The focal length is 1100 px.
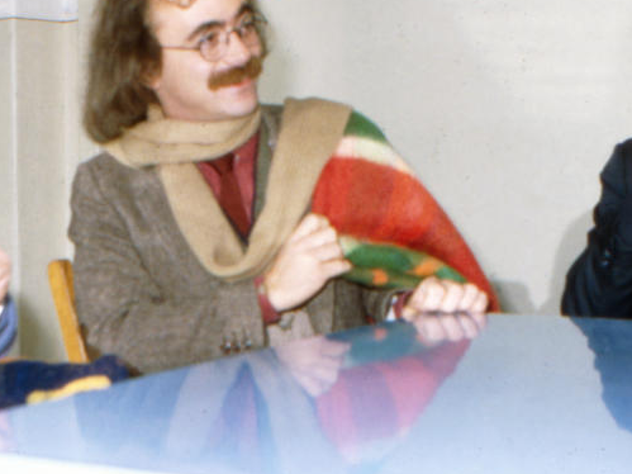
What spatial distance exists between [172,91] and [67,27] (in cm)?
172

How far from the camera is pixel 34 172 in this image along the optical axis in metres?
3.37

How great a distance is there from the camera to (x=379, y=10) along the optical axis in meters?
2.68

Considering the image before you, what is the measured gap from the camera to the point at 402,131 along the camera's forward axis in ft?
8.84

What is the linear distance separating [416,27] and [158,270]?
117cm

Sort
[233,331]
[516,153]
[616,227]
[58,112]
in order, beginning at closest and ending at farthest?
[233,331]
[616,227]
[516,153]
[58,112]

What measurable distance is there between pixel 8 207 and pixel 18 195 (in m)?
0.05

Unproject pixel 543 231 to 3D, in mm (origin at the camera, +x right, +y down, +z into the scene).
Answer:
(519, -15, 2554)

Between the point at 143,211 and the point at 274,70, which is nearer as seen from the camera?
the point at 143,211

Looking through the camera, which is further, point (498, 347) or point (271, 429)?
point (498, 347)

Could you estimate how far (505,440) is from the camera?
2.58 ft

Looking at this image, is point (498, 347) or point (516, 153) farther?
point (516, 153)

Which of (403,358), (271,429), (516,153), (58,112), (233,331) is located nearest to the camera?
(271,429)

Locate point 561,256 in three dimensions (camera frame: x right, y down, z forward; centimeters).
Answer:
(55, 4, 254)

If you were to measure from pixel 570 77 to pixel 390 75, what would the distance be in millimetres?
438

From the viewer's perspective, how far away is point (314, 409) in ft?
2.96

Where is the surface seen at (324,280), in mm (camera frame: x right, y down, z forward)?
(12, 62, 1584)

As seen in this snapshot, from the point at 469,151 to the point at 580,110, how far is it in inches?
10.9

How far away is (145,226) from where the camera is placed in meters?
1.74

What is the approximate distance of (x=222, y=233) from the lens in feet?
5.69

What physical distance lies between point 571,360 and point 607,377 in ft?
0.35

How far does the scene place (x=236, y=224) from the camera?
1802 millimetres

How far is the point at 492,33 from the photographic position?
2560 millimetres
